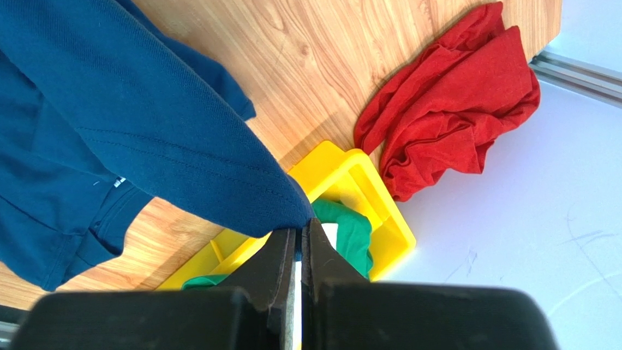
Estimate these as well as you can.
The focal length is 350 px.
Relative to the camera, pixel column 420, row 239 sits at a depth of 531 mm.
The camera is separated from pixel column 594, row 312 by 400 mm.
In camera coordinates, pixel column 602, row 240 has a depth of 431 mm.
